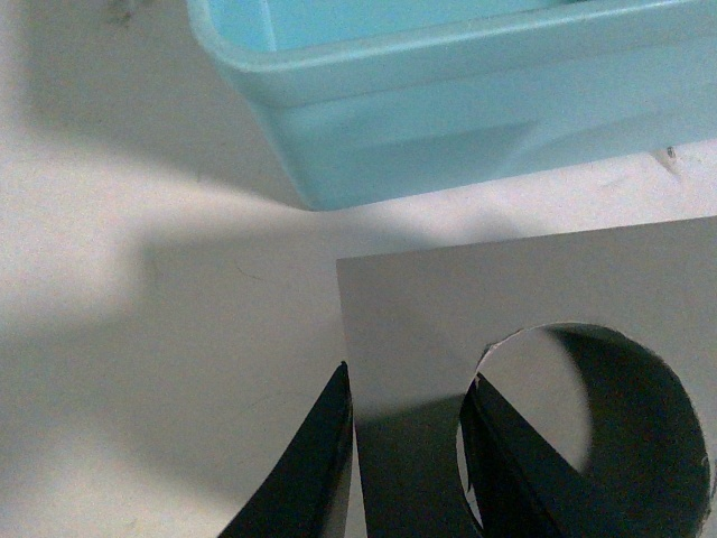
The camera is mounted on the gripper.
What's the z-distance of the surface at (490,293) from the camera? 3.6 in
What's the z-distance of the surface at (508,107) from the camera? 4.4 in
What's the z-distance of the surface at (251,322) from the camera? 6.7 in
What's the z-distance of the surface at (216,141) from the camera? 7.4 in
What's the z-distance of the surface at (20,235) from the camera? 7.0 in
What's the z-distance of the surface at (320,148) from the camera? 4.6 in
